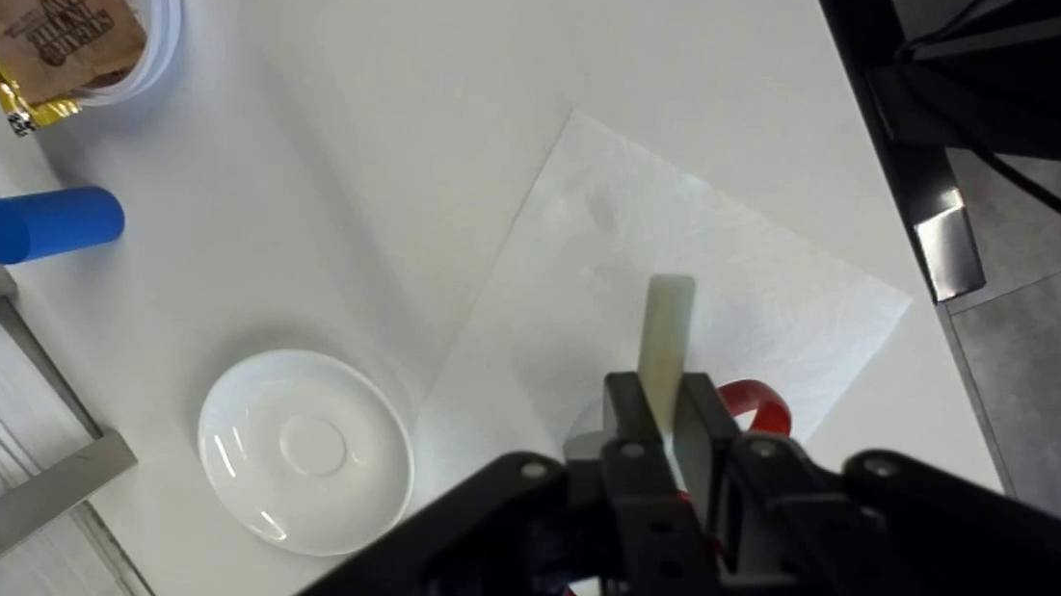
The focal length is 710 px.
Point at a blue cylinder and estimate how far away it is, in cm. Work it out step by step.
Location: (47, 223)
Edge pixels: (43, 193), (52, 256)
Apparent size = sqrt((52 - 43)^2 + (256 - 193)^2) = 64 px
Real size: about 2.9 cm
Distance from the camera = focal length * real size / apparent size = 710 * 2.9 / 64 = 32.2 cm
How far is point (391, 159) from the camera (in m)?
0.341
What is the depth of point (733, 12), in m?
0.302
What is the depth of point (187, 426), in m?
0.403
